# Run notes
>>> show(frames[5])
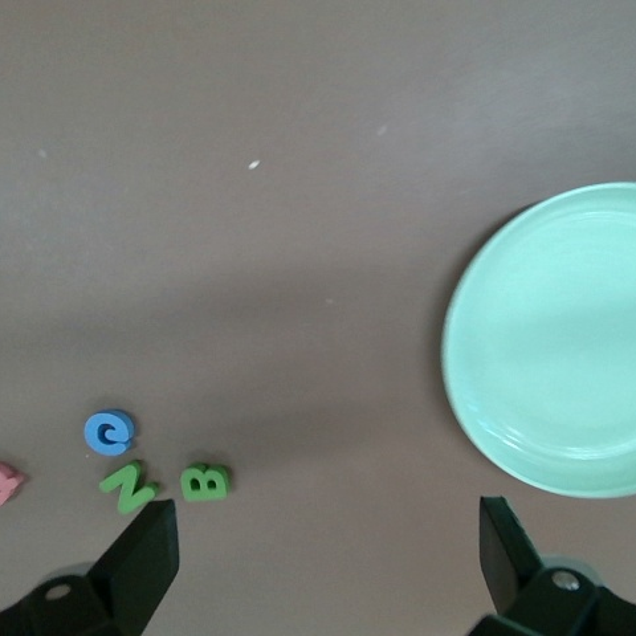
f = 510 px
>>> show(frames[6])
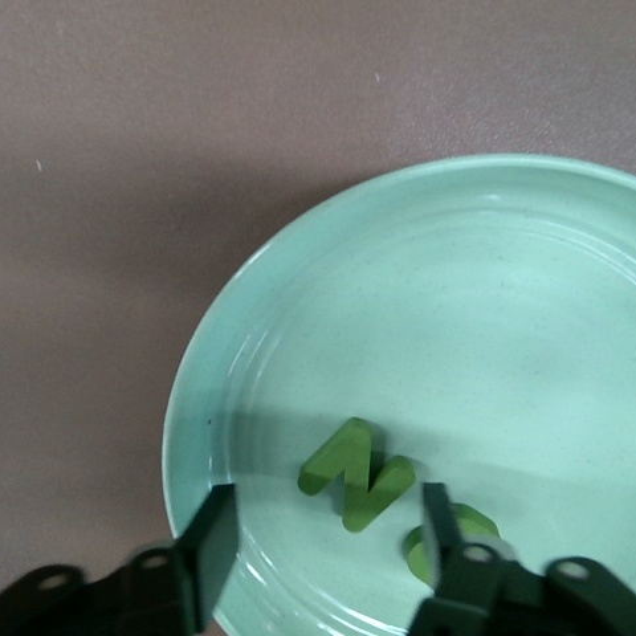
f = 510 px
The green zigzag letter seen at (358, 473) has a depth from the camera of 17.2 centimeters.
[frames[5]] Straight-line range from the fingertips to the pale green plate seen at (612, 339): 24.7 centimeters.
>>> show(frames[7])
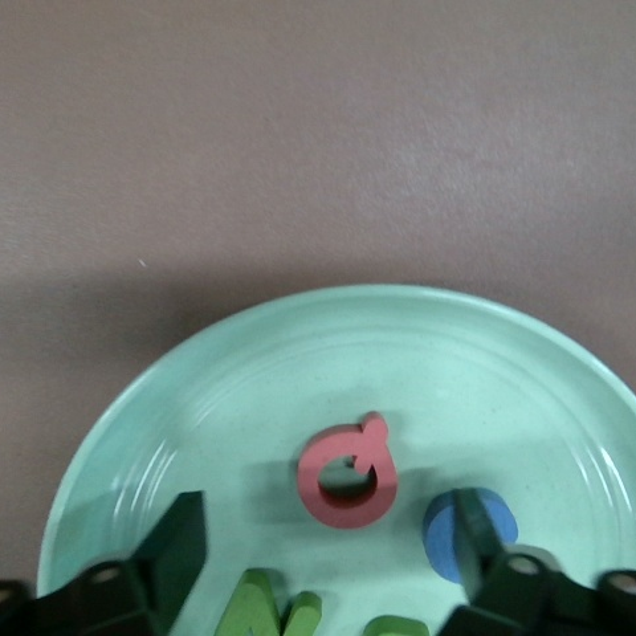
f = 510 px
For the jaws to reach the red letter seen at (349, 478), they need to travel 0.7 centimeters right, 0.7 centimeters up and 0.7 centimeters forward.
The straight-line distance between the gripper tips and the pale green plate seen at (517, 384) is 7.2 centimeters.
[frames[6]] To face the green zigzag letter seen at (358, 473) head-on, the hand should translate 1.0 centimeters right and 0.7 centimeters up.
